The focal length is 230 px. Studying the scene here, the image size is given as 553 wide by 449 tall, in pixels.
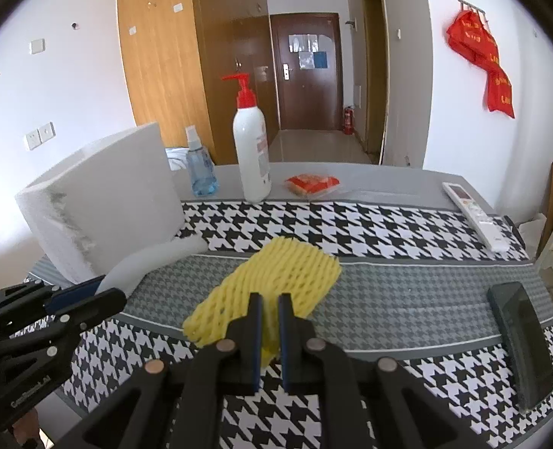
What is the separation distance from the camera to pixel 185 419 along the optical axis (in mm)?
41

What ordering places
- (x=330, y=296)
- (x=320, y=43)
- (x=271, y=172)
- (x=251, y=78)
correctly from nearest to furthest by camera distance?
(x=330, y=296) < (x=271, y=172) < (x=251, y=78) < (x=320, y=43)

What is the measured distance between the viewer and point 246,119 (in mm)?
296

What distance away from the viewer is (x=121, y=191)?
8.14 inches

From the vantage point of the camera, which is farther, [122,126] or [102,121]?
[122,126]

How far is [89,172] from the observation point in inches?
6.36

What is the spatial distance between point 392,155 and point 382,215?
166.0 centimetres

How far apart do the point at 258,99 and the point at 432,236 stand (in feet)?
8.347

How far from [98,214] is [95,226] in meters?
0.013

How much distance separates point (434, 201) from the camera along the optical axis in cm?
34.0

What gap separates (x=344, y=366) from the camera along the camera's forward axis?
64 mm

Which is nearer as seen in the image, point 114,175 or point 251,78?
point 114,175

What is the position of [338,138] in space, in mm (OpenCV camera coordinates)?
(896, -1239, 3115)

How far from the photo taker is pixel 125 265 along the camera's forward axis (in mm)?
135

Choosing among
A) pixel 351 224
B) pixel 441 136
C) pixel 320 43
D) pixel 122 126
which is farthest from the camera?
pixel 320 43

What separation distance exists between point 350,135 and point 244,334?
144.04 inches

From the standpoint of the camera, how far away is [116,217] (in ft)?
0.669

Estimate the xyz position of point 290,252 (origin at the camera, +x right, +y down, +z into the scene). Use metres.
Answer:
(0.010, 0.020, 0.168)

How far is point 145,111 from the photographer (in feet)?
4.154

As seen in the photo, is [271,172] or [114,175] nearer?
[114,175]

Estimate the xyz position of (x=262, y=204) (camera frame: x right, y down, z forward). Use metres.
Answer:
(-0.021, -0.030, 0.361)

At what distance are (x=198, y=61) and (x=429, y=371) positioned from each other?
1.525m

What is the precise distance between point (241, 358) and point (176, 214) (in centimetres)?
28.0
